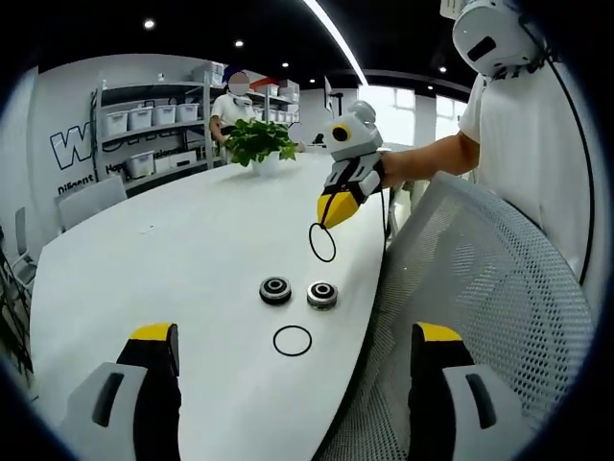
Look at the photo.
The distance between the lens and the wheels at column 275, row 291 is 264 mm.
In camera coordinates, the potted plant at column 257, row 143 has a depth of 880 mm.
From where the picture was taken, the surface at column 351, row 193 is about 235 mm away.
Measured from the camera, the surface at column 213, row 242 is 410 mm away.
The wheels at column 275, row 291 and the potted plant at column 257, row 143 are 819 mm apart.
The estimated distance from the surface at column 361, row 271 to the surface at column 355, row 279 is 25 mm.
The surface at column 175, row 327 and the surface at column 213, row 242 are 347 mm apart.
